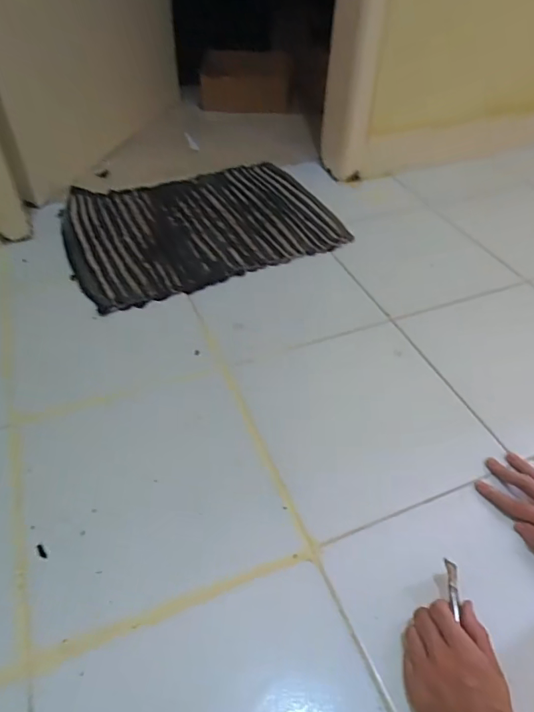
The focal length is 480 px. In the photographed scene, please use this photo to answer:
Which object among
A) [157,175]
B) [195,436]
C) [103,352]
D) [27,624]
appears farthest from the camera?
[157,175]

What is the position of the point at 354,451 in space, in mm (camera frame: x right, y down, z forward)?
(118, 129, 653)

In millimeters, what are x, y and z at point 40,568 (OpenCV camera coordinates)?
(-239, 225, 511)

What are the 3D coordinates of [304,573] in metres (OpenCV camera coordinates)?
(0.040, 0.231, 0.514)

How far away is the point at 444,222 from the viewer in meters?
1.019

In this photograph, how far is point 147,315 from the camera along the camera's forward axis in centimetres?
79.1

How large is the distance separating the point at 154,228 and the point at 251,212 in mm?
207

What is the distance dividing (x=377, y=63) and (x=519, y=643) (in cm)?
92.0

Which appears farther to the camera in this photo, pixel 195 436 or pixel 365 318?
pixel 365 318

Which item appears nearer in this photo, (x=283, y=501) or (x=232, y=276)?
(x=283, y=501)

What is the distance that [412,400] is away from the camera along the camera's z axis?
68.5 centimetres

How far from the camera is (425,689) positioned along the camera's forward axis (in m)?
0.423

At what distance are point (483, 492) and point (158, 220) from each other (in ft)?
2.560

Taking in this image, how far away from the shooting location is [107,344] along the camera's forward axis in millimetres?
748

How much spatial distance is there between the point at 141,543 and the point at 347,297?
0.507m

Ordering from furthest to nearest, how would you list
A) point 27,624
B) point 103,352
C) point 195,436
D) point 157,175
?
1. point 157,175
2. point 103,352
3. point 195,436
4. point 27,624

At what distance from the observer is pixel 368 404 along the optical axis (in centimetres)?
68.6

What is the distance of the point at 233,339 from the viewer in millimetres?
757

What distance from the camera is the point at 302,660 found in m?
0.470

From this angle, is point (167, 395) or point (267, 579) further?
point (167, 395)

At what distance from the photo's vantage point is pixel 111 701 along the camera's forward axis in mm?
439

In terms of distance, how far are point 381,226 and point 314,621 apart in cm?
73.6

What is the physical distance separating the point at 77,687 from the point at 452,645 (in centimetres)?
34.3
